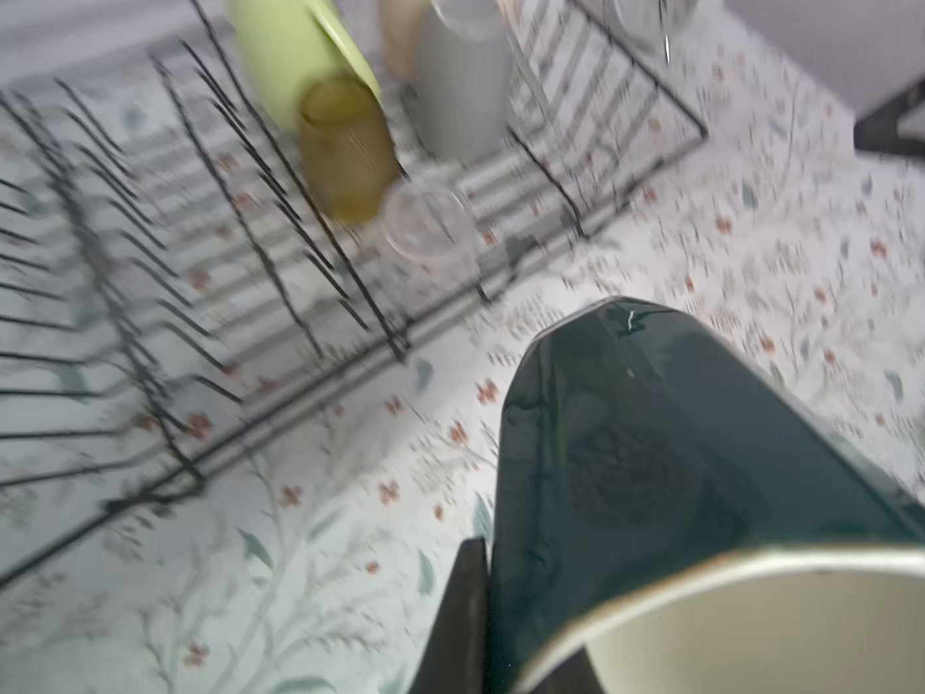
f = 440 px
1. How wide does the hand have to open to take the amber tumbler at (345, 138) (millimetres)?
approximately 61 millimetres
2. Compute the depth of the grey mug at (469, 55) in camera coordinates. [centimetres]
approximately 31.6 centimetres
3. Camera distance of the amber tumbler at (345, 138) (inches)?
approximately 11.4 inches
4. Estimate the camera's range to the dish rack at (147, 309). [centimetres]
approximately 32.9 centimetres
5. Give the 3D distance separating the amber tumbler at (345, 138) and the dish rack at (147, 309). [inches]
approximately 7.7 inches
